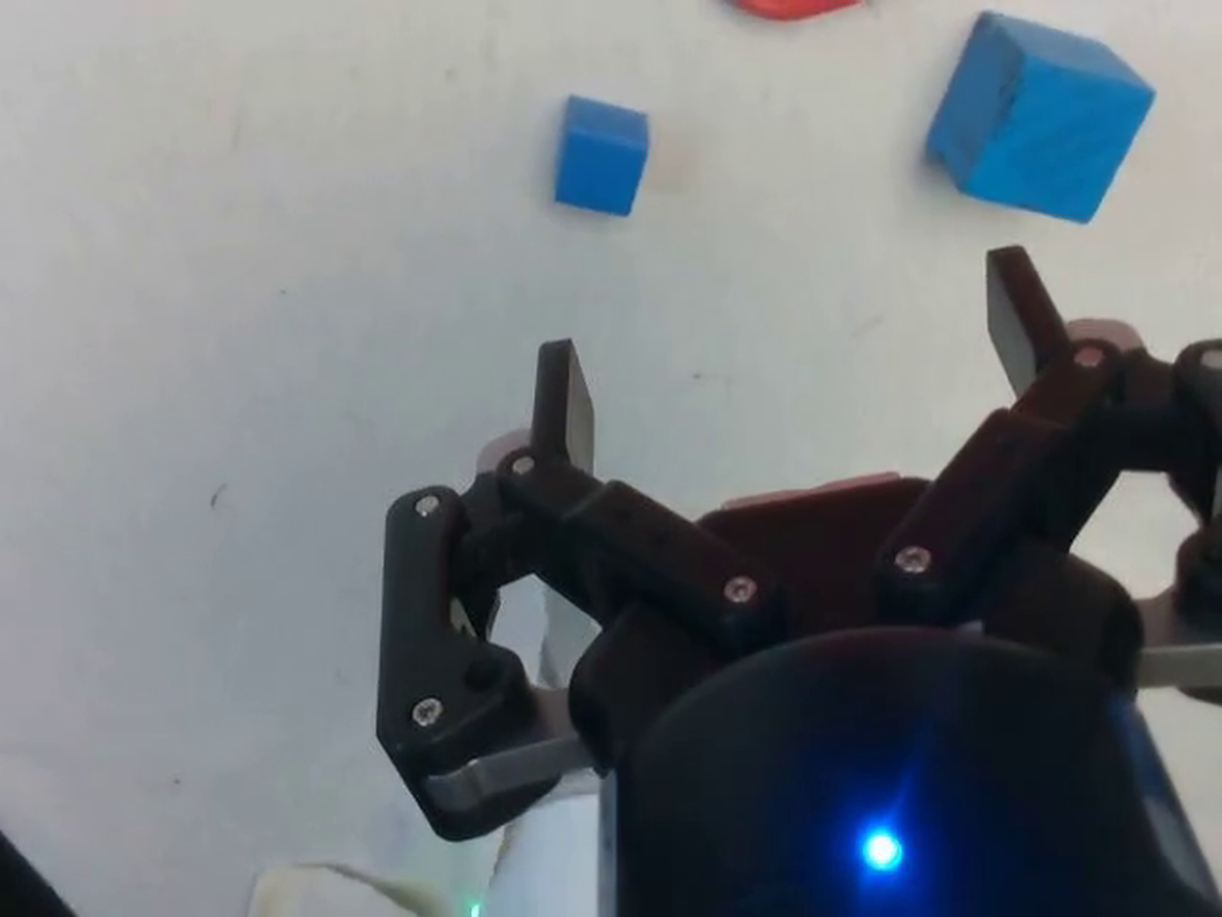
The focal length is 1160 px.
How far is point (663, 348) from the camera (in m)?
0.490
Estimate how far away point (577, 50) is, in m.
0.414
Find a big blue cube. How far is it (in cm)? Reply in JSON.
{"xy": [1041, 113], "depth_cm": 38.3}
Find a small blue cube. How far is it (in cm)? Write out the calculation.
Position in the image: (602, 153)
Edges: (590, 209), (611, 106)
Span in the image = √((611 - 590)² + (209 - 106)²) = 105 px
Real span ≈ 3.7 cm
Depth = focal length · real span / span in the image = 1160 · 3.7 / 105 = 40.9 cm
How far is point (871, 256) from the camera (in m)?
0.466
